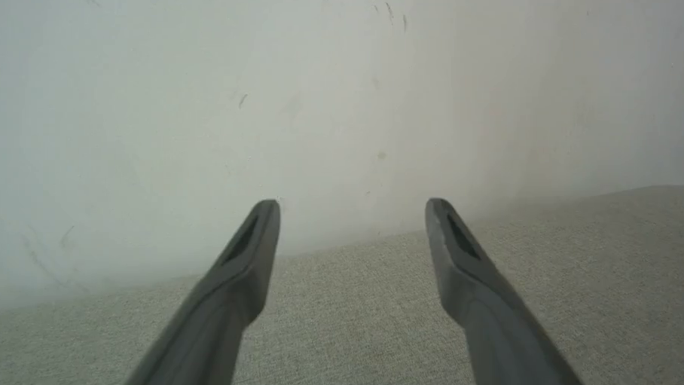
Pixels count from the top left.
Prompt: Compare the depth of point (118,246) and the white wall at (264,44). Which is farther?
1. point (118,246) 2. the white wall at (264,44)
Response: 1

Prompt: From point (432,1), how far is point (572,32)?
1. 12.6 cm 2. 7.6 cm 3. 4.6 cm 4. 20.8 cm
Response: 4

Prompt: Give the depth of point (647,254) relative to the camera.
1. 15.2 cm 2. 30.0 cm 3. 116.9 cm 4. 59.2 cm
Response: 2

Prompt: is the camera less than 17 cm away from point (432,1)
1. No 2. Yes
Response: 1

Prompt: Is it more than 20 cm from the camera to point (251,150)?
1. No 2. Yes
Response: 2

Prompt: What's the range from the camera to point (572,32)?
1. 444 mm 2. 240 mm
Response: 1

